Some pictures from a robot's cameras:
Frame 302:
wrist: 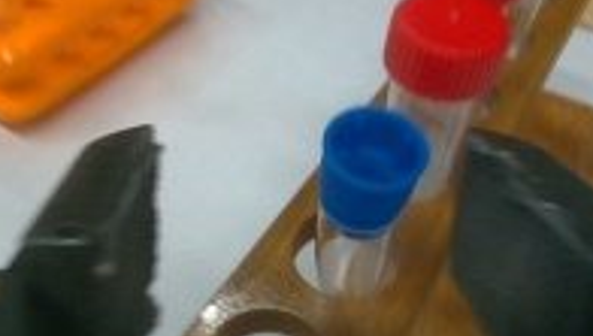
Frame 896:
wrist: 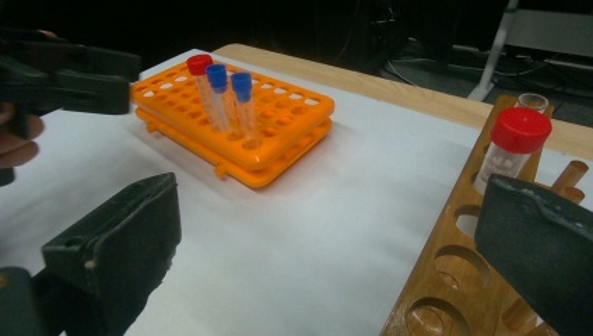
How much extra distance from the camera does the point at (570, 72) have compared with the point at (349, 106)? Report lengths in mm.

1202 millimeters

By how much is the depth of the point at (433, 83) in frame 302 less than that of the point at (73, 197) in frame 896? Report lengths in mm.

194 millimeters

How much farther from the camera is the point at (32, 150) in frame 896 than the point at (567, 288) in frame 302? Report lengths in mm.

167 millimeters

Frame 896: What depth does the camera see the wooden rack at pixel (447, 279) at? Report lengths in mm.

134 millimeters

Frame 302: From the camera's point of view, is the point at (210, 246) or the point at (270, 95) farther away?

the point at (270, 95)

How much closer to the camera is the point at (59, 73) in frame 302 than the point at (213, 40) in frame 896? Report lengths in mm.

1128 millimeters

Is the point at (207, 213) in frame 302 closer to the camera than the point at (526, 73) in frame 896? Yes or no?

yes

